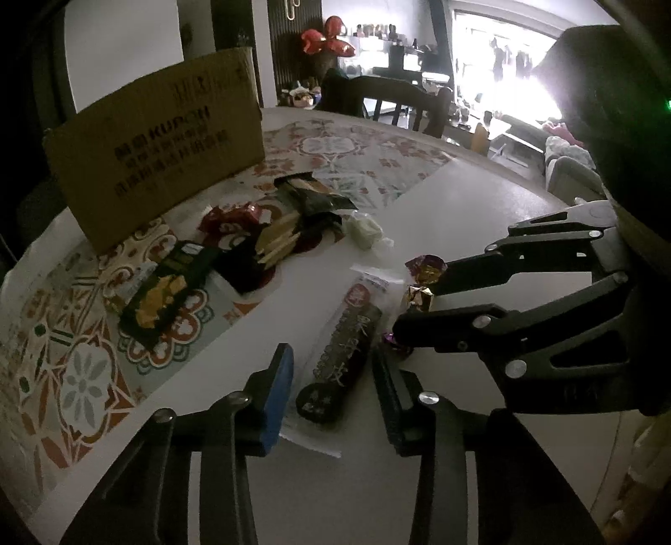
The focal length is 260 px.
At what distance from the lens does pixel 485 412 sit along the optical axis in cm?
10.2

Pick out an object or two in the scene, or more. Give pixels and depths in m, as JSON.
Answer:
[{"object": "candy", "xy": [419, 296], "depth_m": 0.129}, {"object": "long dark snack bar", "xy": [335, 336], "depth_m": 0.117}, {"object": "white table", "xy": [482, 210], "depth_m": 0.210}]

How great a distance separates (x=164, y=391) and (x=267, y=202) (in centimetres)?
17.4

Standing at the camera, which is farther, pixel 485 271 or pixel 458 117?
pixel 458 117

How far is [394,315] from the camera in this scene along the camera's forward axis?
4.95 inches

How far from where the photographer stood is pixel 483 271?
11.9cm

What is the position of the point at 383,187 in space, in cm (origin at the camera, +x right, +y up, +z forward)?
(4.9, 9.4, 23.1)

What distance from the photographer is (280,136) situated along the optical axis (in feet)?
1.13

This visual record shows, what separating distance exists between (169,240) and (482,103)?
14.459 feet

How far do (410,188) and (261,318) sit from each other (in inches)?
7.20

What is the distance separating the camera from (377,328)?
0.12 meters

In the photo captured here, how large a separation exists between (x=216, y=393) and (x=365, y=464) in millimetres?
81

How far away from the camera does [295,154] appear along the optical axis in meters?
0.29

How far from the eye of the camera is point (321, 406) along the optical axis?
9.7 cm

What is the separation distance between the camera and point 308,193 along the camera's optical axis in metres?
0.19

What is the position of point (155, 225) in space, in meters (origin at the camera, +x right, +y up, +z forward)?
(-0.180, 0.060, 0.212)

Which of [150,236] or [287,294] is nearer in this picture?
[287,294]

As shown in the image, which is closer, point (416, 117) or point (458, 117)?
point (416, 117)
